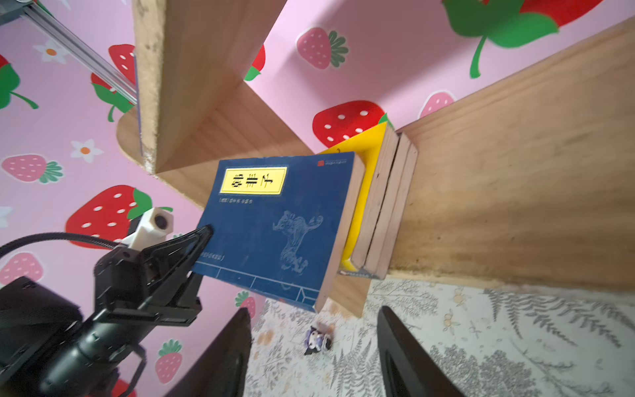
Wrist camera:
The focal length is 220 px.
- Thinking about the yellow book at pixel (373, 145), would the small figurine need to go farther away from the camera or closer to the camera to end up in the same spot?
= closer
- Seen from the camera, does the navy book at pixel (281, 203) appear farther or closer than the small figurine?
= closer
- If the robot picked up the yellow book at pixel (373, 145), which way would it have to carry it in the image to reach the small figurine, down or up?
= down
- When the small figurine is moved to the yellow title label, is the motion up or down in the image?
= up
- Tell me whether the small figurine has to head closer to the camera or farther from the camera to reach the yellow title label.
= closer
